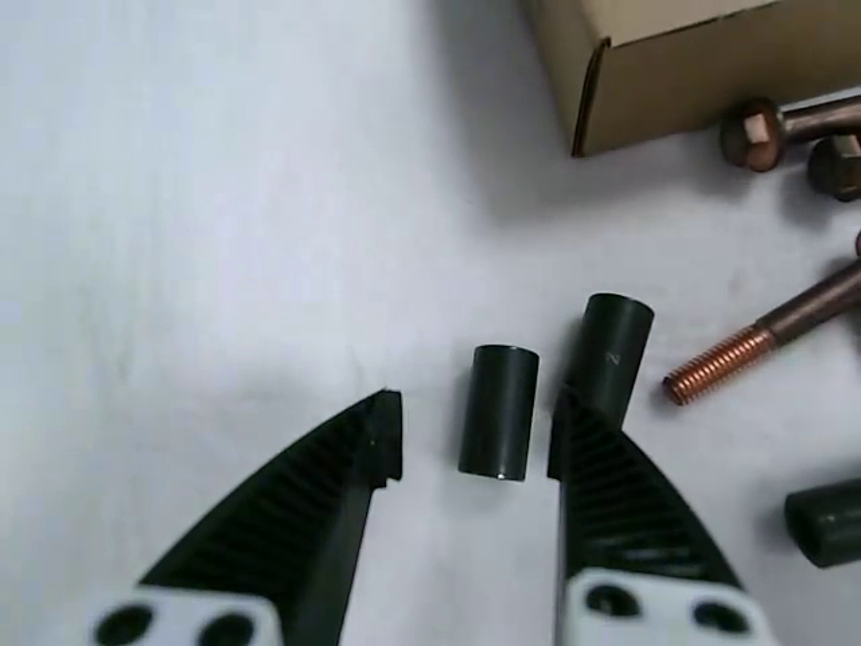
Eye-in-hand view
the black sleeve seen at (499, 411) width = 16 mm.
length of the black sleeve seen at (499, 411) = 33 mm.
depth of the box seen at (673, 67) = 151 mm.
the black sleeve seen at (499, 411) depth = 154 mm.
